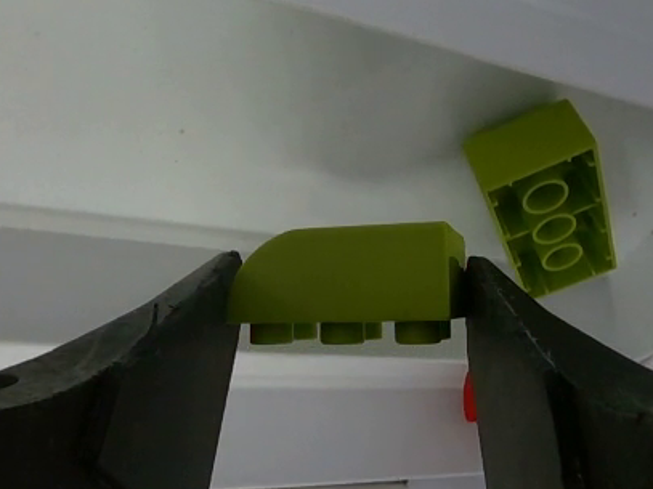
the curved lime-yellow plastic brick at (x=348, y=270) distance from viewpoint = 5.1 inches
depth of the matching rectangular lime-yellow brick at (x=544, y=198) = 6.6 inches
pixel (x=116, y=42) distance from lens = 5.4 inches
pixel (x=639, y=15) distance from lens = 5.9 inches
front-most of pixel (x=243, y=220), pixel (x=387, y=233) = pixel (x=387, y=233)
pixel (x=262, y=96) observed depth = 6.1 inches
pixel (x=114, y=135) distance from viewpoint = 6.2 inches
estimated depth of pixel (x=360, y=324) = 5.2 inches
